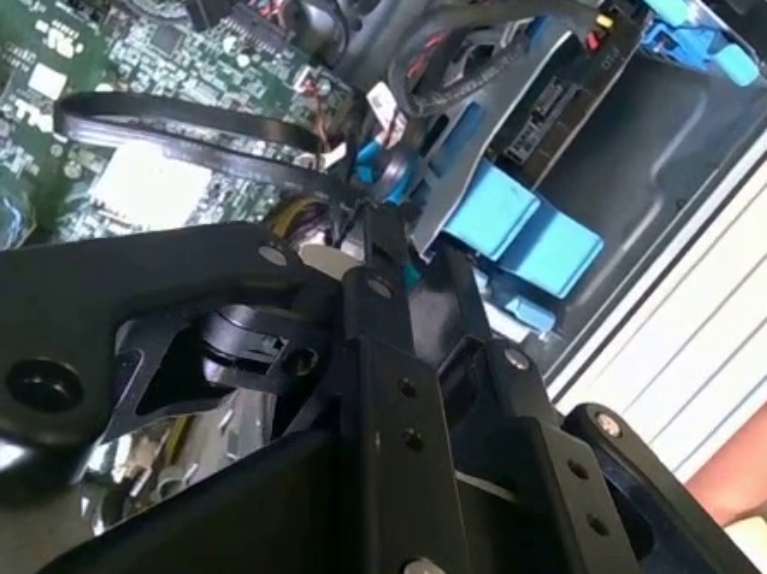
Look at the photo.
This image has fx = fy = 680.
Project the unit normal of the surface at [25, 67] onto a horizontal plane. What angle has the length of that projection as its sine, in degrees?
about 3°
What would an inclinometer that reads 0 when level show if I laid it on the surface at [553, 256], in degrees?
about 4°
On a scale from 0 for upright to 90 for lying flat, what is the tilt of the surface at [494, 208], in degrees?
about 85°
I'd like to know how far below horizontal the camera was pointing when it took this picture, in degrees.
about 61°
